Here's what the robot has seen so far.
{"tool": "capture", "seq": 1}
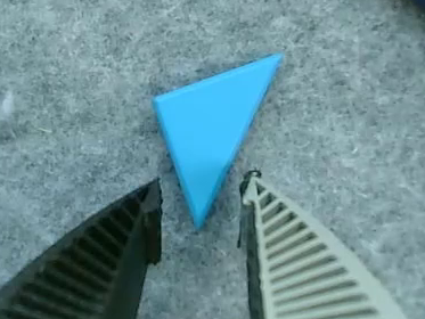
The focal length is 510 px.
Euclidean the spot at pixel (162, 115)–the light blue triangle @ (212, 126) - 0.013 metres
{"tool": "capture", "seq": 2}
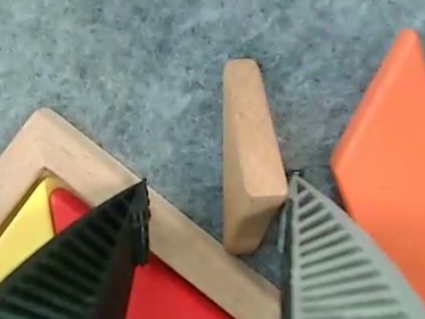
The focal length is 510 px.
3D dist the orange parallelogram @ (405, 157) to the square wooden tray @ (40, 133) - 0.081 metres
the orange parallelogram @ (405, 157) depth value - 0.113 metres
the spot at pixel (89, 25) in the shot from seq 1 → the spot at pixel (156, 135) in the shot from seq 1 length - 0.036 metres
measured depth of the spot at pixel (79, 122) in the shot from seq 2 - 0.125 metres
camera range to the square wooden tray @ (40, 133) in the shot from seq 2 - 0.118 metres
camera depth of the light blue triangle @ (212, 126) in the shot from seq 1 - 0.127 metres
